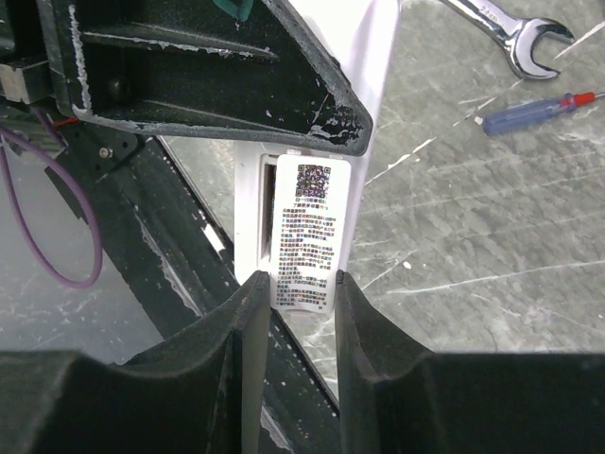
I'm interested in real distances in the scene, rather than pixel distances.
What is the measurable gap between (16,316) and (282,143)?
0.50 m

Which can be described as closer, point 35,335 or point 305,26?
point 305,26

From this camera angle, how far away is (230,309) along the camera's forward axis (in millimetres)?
103

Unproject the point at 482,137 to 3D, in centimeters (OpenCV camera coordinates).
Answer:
(15.7, -7.8, 35.0)

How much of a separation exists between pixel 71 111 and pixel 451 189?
0.32m

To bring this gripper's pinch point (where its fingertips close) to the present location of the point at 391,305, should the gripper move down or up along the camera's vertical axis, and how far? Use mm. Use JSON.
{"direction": "down", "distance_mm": 57}

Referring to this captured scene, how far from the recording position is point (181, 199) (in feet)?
1.38

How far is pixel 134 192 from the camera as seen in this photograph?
43.0cm

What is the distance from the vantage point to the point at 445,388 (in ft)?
0.10

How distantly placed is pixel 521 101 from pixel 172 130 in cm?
32.2

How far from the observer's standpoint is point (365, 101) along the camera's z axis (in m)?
0.12

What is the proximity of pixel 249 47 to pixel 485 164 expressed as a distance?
29.8 centimetres

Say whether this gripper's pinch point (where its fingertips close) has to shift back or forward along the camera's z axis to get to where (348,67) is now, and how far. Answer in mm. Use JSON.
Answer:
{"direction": "back", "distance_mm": 33}

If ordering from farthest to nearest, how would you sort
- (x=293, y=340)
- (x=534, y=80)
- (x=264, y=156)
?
(x=293, y=340) → (x=534, y=80) → (x=264, y=156)

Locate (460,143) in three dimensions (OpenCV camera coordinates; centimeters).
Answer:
(13.9, -7.4, 35.5)

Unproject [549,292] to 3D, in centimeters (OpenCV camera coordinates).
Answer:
(22.0, 5.8, 35.5)

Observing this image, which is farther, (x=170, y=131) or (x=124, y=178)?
(x=124, y=178)

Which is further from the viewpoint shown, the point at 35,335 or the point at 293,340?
the point at 35,335

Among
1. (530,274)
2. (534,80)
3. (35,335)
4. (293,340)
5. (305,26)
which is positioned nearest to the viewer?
(305,26)

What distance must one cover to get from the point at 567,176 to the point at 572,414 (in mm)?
376

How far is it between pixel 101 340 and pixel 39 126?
0.776 ft

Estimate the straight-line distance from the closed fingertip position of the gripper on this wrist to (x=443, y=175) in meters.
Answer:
0.26

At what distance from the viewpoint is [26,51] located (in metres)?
0.11

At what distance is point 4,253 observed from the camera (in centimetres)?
47.8

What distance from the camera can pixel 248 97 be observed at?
0.12 metres

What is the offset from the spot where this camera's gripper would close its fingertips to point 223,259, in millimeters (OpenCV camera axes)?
(-80, 15, 271)

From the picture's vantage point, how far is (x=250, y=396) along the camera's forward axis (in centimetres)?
9.8
